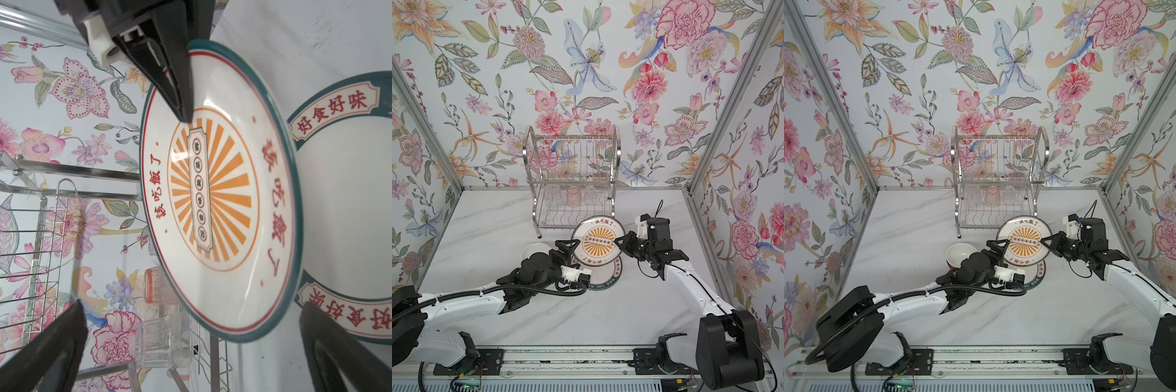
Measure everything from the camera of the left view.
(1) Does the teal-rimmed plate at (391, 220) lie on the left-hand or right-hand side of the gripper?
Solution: Right
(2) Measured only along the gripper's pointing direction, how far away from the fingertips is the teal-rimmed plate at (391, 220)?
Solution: Approximately 0.075 meters
